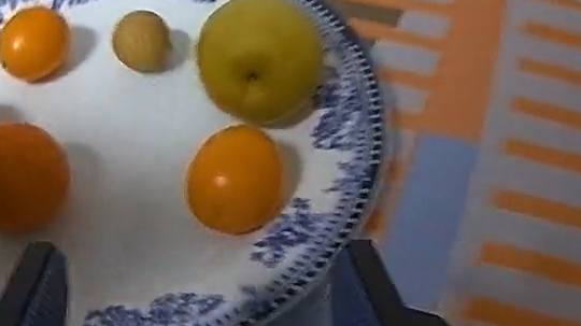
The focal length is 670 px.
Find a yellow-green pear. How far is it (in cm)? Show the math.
Pixel: (257, 55)
Opposite edges: (200, 29), (320, 86)
Size in pixels = sqrt((320 - 200)**2 + (86 - 29)**2) = 133 px
Real size ~ 4.9 cm
Depth = focal length * real size / size in pixels = 670 * 4.9 / 133 = 24.7 cm
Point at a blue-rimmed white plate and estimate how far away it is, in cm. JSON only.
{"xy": [144, 323], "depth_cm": 19.4}
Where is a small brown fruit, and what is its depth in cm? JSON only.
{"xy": [141, 43], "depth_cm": 27.7}
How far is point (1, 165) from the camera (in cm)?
21.8
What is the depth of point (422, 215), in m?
0.223
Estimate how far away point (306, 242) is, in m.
0.208
